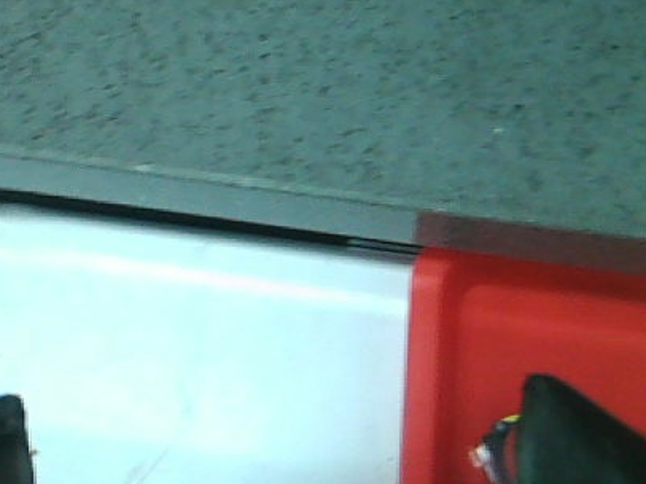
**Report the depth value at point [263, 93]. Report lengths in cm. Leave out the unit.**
29.7

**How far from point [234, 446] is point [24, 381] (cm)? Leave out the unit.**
10.4

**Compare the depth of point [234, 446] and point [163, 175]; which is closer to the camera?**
point [163, 175]

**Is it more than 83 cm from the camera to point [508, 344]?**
No

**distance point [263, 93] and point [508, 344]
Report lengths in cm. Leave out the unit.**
15.8

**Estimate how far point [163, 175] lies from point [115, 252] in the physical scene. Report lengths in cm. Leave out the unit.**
10.3

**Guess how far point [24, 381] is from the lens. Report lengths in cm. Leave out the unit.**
35.9

